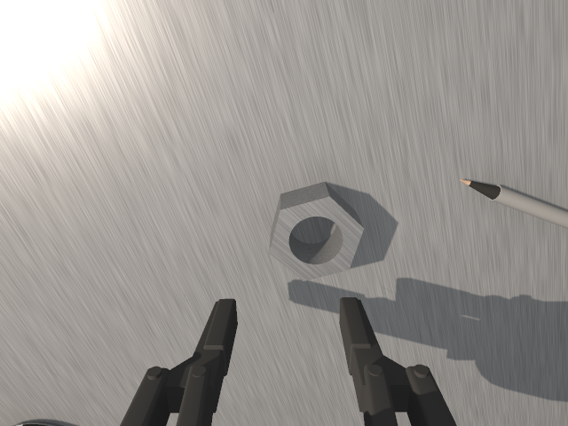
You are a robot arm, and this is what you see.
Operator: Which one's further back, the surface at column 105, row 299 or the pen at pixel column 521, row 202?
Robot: surface at column 105, row 299
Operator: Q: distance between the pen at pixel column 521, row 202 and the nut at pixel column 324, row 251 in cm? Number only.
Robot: 9.5
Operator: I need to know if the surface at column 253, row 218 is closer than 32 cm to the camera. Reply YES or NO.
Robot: YES
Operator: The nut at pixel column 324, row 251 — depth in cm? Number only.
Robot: 17.9
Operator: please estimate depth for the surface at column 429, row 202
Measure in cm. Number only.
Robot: 18.0
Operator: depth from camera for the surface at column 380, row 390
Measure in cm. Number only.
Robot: 11.2
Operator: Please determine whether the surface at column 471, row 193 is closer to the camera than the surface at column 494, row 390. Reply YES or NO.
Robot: YES
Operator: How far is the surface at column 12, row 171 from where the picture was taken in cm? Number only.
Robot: 17.3
